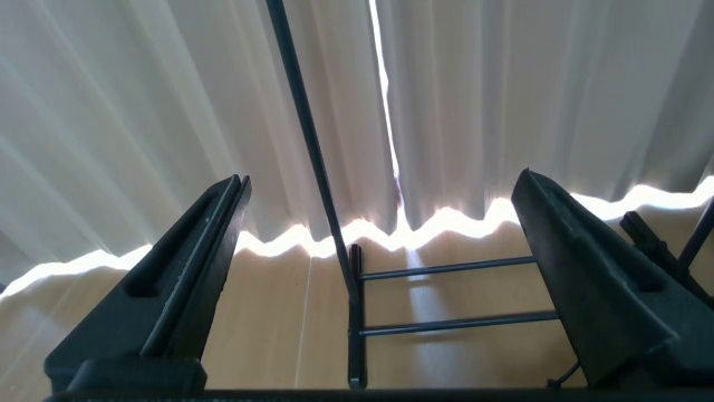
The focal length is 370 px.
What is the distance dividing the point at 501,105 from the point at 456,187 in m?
0.26

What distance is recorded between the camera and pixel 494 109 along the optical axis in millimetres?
841

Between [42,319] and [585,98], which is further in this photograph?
[42,319]

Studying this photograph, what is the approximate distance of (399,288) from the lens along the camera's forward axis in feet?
3.17

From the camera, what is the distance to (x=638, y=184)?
0.99 meters

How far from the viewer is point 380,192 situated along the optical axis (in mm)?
1018

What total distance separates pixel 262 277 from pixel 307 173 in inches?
14.36

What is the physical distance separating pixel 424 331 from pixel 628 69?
73.4 cm

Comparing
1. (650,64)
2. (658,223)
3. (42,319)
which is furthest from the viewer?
(42,319)

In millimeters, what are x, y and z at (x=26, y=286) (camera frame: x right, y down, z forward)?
(-1158, 310, 1298)

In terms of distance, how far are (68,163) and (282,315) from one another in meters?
0.72

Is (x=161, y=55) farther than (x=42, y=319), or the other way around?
(x=42, y=319)

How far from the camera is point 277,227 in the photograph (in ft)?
3.80

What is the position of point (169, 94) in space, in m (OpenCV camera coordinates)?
(-0.438, -0.253, 0.878)

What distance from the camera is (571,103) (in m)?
0.82

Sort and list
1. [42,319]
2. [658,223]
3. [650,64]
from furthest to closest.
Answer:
1. [42,319]
2. [658,223]
3. [650,64]

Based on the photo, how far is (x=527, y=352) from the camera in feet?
2.57

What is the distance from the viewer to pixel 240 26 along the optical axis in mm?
753

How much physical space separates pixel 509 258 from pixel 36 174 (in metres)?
1.30

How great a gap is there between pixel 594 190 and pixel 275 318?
0.94 meters

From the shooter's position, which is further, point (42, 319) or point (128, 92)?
point (42, 319)

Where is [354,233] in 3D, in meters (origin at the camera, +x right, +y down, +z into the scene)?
(0.007, 0.104, 1.132)

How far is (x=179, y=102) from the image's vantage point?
893 mm
